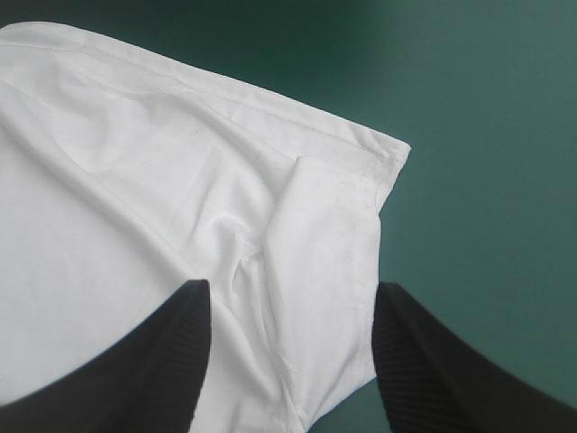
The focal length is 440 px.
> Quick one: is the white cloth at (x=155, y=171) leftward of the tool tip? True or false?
true
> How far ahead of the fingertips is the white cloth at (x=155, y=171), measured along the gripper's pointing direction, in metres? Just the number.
0.270
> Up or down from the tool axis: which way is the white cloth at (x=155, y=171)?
down
